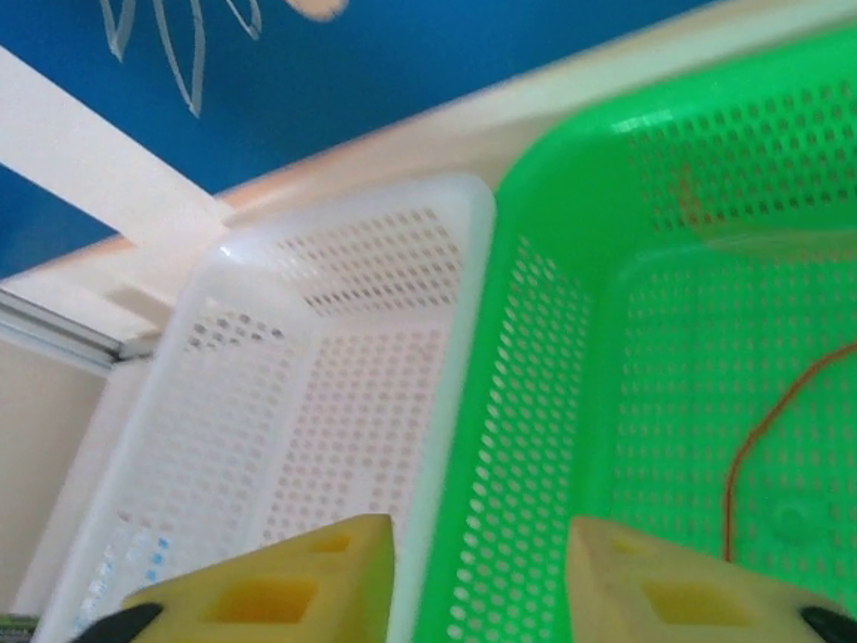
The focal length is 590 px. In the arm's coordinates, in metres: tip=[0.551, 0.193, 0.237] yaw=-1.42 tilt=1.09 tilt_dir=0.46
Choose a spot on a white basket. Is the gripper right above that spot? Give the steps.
White basket: pixel (278, 423)
Going straight down, the gripper lands at: (726, 629)
Offset right in the picture ≈ -0.298 m
Offset up in the picture ≈ 0.153 m
Picture right, in the arm's axes = (cos(yaw), sin(yaw)) = (cos(-1.42), sin(-1.42)) = (0.150, -0.989)
Picture up, in the arm's axes = (-sin(yaw), cos(yaw)) = (0.989, 0.150)
Move = offset right * picture right + offset up * picture up = -0.298 * (0.150, -0.989) + 0.153 * (0.989, 0.150) = (0.107, 0.318) m
Target = tip + move = (0.551, 0.193) + (0.107, 0.318) = (0.658, 0.511) m
Distance to move = sqrt(0.107^2 + 0.318^2) = 0.336 m
Lined up (within 0.02 m)? 0.336 >= 0.02, so no
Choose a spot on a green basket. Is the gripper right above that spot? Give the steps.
Green basket: pixel (735, 219)
Going straight down, the gripper lands at: (726, 629)
Offset right in the picture ≈ 0.048 m
Offset up in the picture ≈ 0.198 m
Picture right, in the arm's axes = (cos(yaw), sin(yaw)) = (cos(-1.42), sin(-1.42)) = (0.150, -0.989)
Picture up, in the arm's axes = (-sin(yaw), cos(yaw)) = (0.989, 0.150)
Move = offset right * picture right + offset up * picture up = 0.048 * (0.150, -0.989) + 0.198 * (0.989, 0.150) = (0.203, -0.018) m
Target = tip + move = (0.551, 0.193) + (0.203, -0.018) = (0.754, 0.175) m
Distance to move = sqrt(0.203^2 + (-0.018)^2) = 0.204 m
Lined up (within 0.02 m)? 0.204 >= 0.02, so no
